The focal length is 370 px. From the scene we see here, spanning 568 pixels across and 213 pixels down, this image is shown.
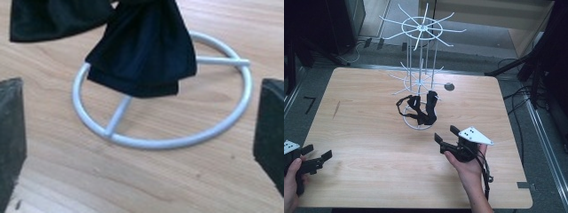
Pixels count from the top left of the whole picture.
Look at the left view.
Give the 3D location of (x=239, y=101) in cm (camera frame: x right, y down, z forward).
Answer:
(6.8, -0.4, 26.8)

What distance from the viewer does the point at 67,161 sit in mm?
243

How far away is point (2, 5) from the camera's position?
1.378 ft

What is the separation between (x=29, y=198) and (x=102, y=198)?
0.150 feet

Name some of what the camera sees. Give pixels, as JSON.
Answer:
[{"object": "navy bow tie", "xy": [143, 48]}]

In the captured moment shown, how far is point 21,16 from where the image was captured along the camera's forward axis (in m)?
0.153

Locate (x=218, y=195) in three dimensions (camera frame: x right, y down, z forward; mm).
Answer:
(42, 50, 216)

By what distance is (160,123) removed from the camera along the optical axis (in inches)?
10.23

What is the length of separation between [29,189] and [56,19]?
123 millimetres

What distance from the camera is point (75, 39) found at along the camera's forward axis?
0.349 m

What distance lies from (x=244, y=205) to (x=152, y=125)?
0.262 ft

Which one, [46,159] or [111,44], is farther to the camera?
[46,159]

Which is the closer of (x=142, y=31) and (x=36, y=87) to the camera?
(x=142, y=31)

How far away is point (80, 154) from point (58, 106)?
5.4cm

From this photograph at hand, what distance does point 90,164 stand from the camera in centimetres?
23.9

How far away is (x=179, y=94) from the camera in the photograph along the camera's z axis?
279 mm

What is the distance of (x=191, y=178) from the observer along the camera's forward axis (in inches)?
8.86

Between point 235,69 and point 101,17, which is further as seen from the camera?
point 235,69
